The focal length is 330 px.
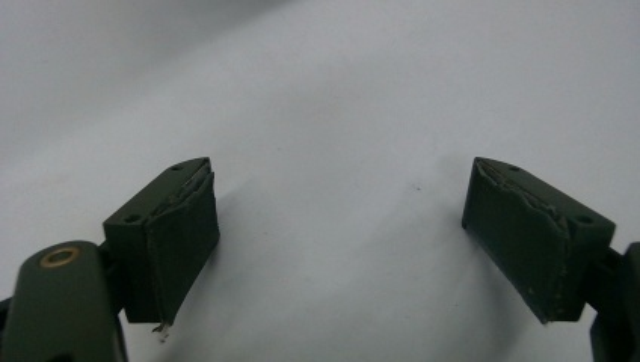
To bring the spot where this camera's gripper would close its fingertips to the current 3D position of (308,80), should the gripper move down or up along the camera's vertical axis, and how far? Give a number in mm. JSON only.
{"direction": "up", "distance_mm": 46}

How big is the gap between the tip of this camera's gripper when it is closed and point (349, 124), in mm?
28

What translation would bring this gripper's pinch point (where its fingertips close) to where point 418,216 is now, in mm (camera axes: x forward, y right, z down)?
(-10, 21, 5)

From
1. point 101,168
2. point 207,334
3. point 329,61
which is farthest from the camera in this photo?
point 329,61

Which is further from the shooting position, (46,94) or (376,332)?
(46,94)

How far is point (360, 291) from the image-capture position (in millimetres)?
93

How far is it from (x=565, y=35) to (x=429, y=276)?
0.410ft

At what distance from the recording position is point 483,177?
8.3 cm

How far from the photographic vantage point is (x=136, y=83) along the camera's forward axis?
128mm

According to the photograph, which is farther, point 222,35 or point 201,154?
point 222,35

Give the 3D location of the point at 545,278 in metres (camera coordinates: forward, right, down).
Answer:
(0.067, 0.047, 0.020)

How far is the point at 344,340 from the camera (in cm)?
8.7

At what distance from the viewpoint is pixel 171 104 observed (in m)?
0.123

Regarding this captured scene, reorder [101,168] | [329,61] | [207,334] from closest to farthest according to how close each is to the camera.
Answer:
[207,334]
[101,168]
[329,61]

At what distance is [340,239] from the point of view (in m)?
0.100

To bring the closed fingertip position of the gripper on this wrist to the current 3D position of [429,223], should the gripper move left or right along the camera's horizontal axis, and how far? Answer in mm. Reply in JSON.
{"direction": "right", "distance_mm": 24}

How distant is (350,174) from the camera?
0.110m

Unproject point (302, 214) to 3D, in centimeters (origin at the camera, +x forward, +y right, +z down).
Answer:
(10.3, -0.5, 1.1)

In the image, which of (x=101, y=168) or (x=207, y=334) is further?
(x=101, y=168)

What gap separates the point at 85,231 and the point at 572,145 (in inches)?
6.53

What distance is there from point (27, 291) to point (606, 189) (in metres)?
0.153

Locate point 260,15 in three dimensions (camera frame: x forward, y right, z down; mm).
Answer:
(146, -26, -74)

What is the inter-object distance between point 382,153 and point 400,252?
35mm

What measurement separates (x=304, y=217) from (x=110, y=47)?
0.113 m

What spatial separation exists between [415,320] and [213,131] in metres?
0.090

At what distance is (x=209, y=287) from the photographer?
9.3 cm

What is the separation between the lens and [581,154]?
0.370 feet
